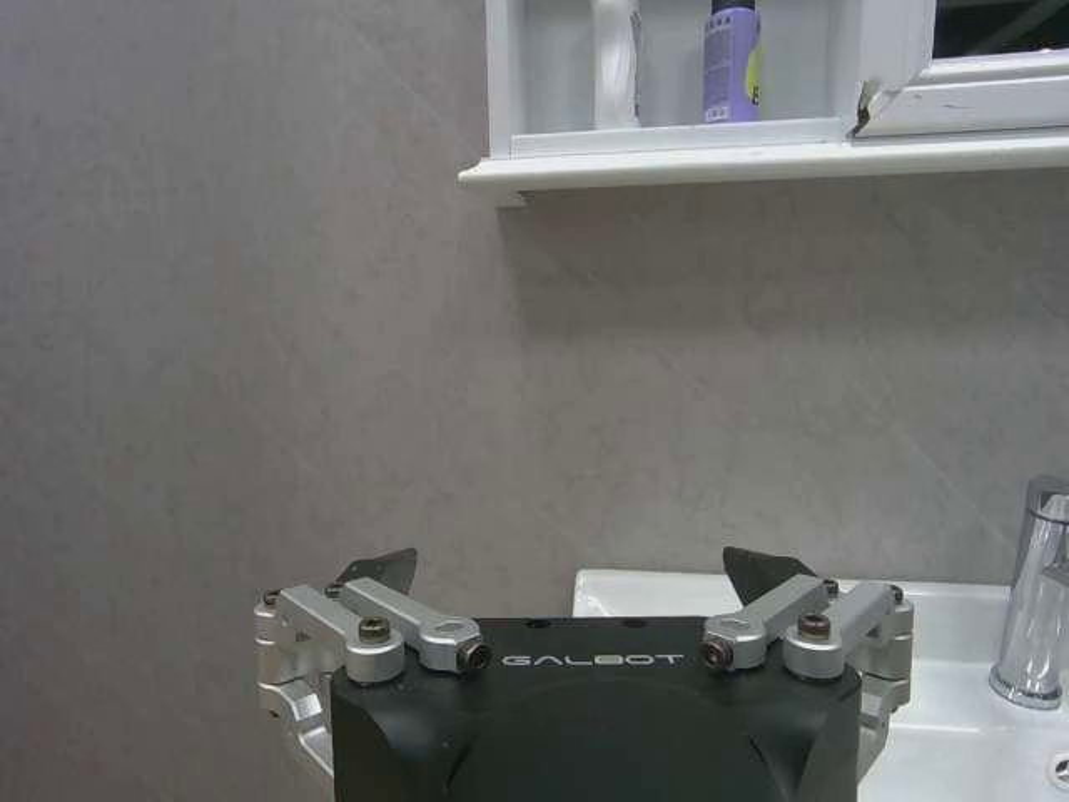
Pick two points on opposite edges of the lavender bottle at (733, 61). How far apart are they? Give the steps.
True span ≈ 4.3 cm
Edge pixels: (705, 61), (760, 61)
Apparent span = 760 − 705 = 55 px
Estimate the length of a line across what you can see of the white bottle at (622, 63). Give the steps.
True span ≈ 3.5 cm
Edge pixels: (595, 64), (638, 63)
Apparent span = √((638 − 595)² + (64 − 63)²) = 43 px
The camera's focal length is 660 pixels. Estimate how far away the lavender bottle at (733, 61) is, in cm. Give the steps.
Distance from the camera = focal length × true span / apparent span = 660 × 4.3 / 55 = 51.6 cm
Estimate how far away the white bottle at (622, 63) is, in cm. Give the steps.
Distance from the camera = focal length × true span / apparent span = 660 × 3.5 / 43 = 53.7 cm
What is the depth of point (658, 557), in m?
0.669
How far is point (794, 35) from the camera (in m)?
0.568
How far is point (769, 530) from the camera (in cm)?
64.6
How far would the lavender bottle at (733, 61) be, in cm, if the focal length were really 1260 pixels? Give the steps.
Distance from the camera = focal length × true span / apparent span = 1260 × 4.3 / 55 = 98.5 cm
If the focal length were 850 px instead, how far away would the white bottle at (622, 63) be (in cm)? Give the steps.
Distance from the camera = focal length × true span / apparent span = 850 × 3.5 / 43 = 69.2 cm
